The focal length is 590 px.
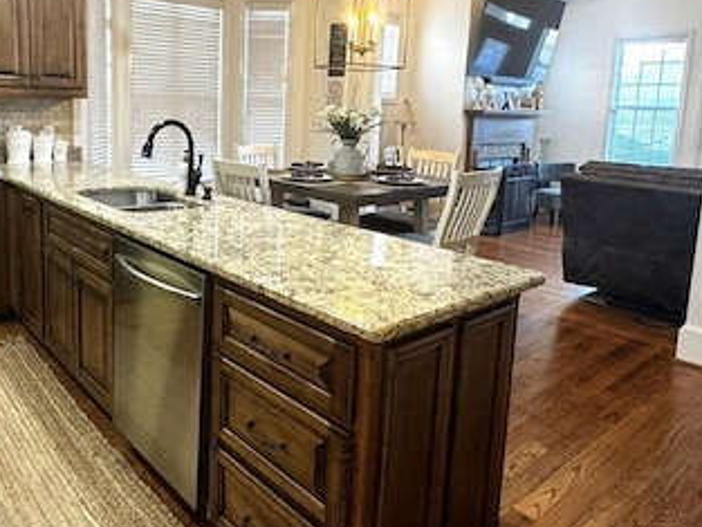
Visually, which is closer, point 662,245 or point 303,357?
point 303,357

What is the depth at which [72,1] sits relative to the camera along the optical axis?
10.9 ft

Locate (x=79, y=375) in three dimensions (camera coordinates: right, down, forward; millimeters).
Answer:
(-1225, 492, 2546)

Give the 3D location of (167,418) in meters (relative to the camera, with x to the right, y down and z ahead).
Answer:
(-0.64, 0.51, 1.99)

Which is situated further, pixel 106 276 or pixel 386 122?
pixel 386 122

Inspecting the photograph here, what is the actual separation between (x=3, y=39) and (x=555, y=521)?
3574 millimetres

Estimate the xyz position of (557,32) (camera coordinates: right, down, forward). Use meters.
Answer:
(2.62, -3.08, 7.88)

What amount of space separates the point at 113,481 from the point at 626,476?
1.91m

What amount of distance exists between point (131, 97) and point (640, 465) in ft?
14.1

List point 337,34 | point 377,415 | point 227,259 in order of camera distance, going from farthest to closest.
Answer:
point 337,34 → point 227,259 → point 377,415

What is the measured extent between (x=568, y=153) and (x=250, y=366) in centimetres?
779

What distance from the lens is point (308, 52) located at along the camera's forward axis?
552 cm

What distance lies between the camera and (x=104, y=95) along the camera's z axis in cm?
433

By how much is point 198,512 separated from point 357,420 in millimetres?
913

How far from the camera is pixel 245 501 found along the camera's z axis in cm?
174

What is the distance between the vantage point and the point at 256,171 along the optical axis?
3.45m

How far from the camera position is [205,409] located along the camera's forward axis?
5.97ft

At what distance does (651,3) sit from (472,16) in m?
2.84

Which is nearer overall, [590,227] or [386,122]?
[590,227]

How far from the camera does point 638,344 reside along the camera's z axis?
3879mm

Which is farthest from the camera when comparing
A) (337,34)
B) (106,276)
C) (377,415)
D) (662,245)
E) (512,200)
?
(512,200)

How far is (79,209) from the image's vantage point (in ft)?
7.56

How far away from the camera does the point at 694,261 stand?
3.76 m
